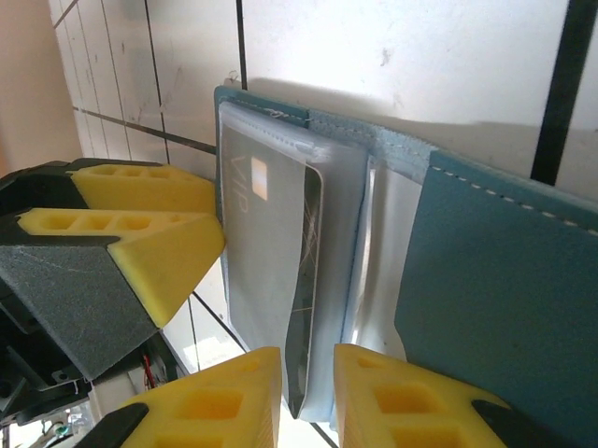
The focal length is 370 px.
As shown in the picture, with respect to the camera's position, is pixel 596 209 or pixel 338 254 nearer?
pixel 596 209

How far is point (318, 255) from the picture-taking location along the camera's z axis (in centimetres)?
8.9

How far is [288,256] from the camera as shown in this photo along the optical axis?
0.327ft

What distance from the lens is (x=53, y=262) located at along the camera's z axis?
109mm

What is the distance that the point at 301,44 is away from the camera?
0.330 ft

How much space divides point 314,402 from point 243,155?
0.249ft

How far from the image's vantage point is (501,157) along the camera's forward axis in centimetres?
6.5

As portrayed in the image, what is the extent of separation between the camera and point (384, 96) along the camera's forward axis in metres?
0.082

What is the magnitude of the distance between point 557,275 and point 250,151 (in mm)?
80

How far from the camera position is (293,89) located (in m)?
0.108

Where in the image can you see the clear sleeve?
(341,215)

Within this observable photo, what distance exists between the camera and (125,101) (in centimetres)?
27.0

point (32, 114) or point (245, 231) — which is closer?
point (245, 231)

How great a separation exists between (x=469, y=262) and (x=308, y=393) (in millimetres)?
64

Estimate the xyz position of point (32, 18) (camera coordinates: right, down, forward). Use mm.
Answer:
(-374, -294, 514)

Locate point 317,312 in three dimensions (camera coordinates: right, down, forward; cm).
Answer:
(0.5, 2.2, 9.6)

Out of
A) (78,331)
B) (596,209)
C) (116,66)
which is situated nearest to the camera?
(596,209)
